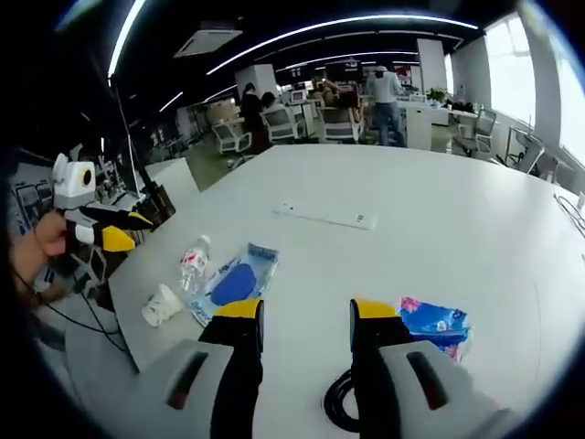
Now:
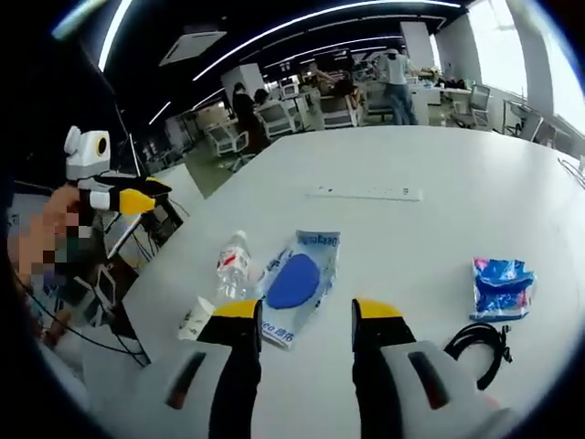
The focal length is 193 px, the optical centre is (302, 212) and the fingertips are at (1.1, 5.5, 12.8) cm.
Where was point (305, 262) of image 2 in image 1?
[247, 270]
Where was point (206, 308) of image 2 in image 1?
[163, 293]
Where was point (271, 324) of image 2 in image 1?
[207, 313]
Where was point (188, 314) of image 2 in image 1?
[151, 296]
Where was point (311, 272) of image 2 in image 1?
[249, 280]
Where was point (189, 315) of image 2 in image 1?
[152, 297]
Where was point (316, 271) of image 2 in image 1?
[253, 280]
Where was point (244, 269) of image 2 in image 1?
[200, 268]
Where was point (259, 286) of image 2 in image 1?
[208, 284]
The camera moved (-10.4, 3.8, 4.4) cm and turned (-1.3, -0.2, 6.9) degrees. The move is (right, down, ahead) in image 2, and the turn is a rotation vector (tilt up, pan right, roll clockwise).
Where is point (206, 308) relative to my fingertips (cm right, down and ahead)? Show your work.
Match in image 1: (163, 293)
Lens distortion: too large to triangulate
Depth by eye: about 24.8 cm
Right of the camera: about -15.2 cm
Down from the camera: about 15.1 cm
From the fingertips = (right, down, depth) - fingertips = (-15.2, 15.1, 24.8) - (1.1, 5.5, 12.8) = (-16.3, 9.6, 12.0) cm
Between the fingers? no
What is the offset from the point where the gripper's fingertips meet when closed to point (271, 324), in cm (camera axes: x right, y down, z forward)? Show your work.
Match in image 1: (207, 313)
Lens distortion: too large to triangulate
Depth by eye: about 25.4 cm
Right of the camera: about -4.7 cm
Down from the camera: about 16.8 cm
From the fingertips = (right, down, depth) - fingertips = (-4.7, 16.8, 25.4) - (1.1, 5.5, 12.8) = (-5.8, 11.3, 12.6) cm
Between the fingers? no
